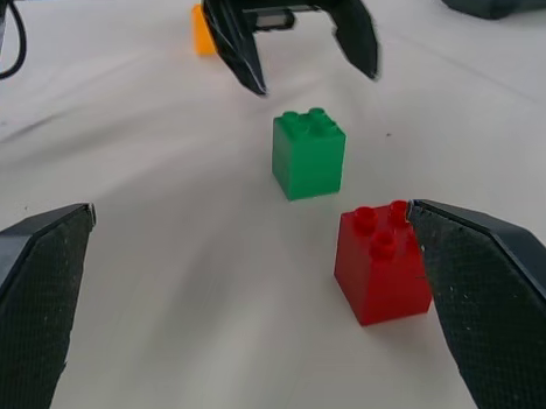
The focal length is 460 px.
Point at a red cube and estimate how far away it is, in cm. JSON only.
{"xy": [379, 270], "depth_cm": 16.7}
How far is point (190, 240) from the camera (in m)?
0.236
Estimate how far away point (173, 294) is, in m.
0.208
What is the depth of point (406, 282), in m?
0.174
